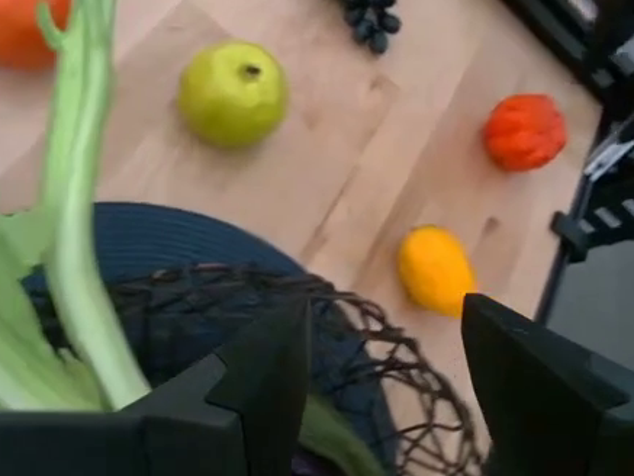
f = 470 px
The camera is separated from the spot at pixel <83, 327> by 18.1 centimetres.
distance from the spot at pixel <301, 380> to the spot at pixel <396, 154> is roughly 35.4 centimetres
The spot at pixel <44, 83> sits 31.8 centimetres from the camera.
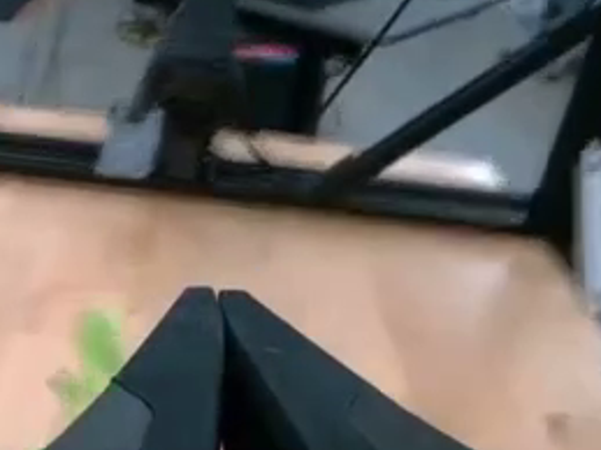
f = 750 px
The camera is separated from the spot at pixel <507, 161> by 337.1 centimetres.
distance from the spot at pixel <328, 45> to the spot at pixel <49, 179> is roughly 59.3 centimetres
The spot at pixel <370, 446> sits 6.7 centimetres from the camera.
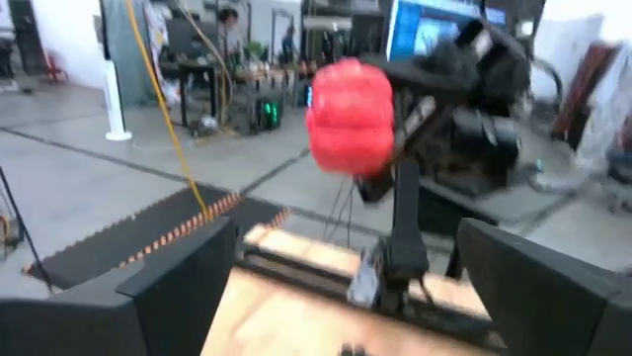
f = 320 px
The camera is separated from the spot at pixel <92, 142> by 388.0 centimetres.
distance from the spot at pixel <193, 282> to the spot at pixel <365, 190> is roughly 25.1 centimetres
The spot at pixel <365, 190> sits 31.5 centimetres from the camera.
